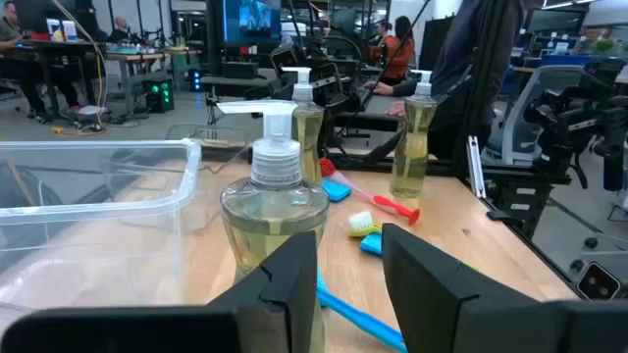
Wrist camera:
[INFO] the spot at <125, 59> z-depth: 4131 millimetres
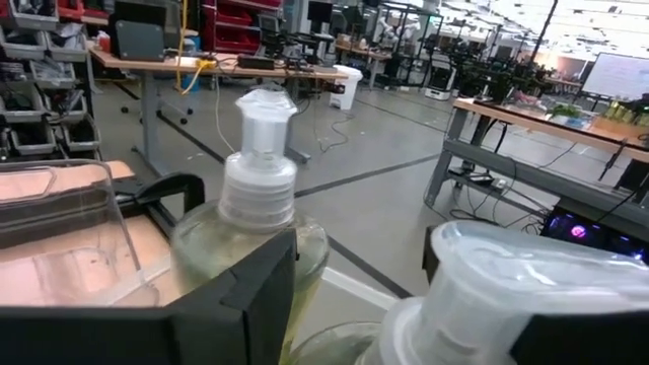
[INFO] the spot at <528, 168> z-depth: 2117 millimetres
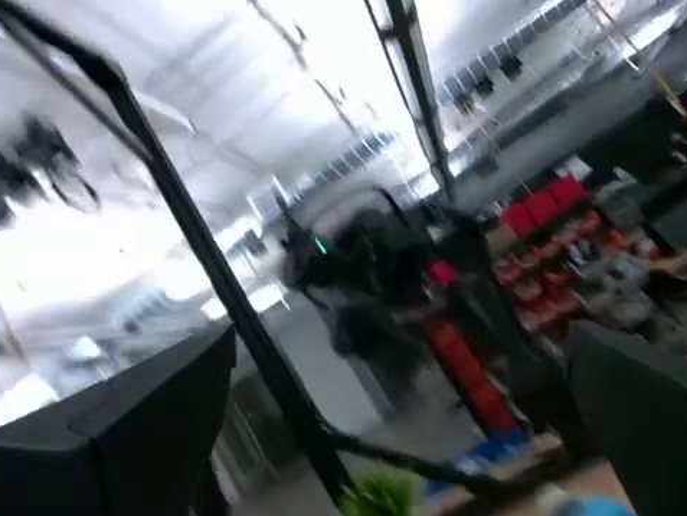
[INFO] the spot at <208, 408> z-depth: 91 millimetres
